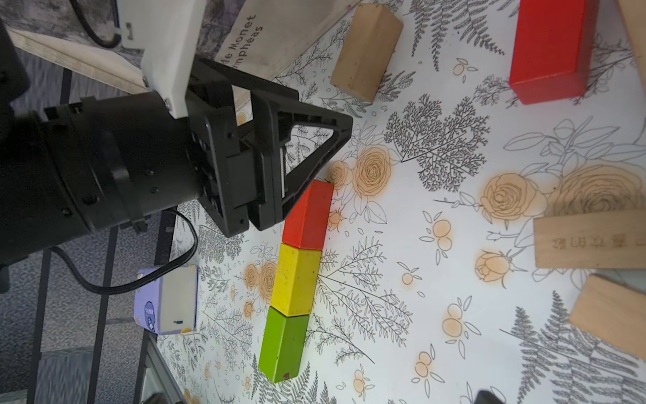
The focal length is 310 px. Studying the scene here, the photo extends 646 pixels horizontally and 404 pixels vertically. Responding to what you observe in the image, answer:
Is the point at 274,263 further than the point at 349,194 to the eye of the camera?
Yes

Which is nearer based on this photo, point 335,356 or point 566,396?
point 566,396

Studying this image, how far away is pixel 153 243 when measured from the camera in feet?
2.10

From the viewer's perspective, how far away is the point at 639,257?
133 mm

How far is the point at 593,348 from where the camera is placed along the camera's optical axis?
149 mm

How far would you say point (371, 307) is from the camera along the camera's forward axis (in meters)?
0.24

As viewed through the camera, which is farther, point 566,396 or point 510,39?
point 510,39

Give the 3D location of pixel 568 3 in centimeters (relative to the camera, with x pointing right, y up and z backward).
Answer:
(11.6, 8.7, -15.7)

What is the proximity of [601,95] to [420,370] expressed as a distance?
0.593 ft

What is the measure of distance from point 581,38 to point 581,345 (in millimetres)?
137

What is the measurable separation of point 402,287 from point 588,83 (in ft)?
0.50

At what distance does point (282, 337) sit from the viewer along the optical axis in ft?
0.91

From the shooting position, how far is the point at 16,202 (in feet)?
0.41

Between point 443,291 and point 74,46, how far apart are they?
43.9 cm

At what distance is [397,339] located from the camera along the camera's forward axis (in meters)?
0.22

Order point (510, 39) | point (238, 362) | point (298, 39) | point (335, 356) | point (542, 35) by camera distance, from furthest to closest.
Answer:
1. point (238, 362)
2. point (298, 39)
3. point (335, 356)
4. point (510, 39)
5. point (542, 35)

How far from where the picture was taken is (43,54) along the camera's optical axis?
35.4 cm

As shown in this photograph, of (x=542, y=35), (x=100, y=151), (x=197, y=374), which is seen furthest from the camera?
(x=197, y=374)

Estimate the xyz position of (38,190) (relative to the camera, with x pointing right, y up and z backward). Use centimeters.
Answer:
(-12.0, 0.4, -12.8)

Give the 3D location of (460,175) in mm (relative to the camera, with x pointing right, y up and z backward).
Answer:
(91, 15, -210)

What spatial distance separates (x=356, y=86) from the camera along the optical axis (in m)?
0.26

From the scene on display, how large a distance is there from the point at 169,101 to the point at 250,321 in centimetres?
28.8

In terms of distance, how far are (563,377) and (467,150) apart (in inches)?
5.15
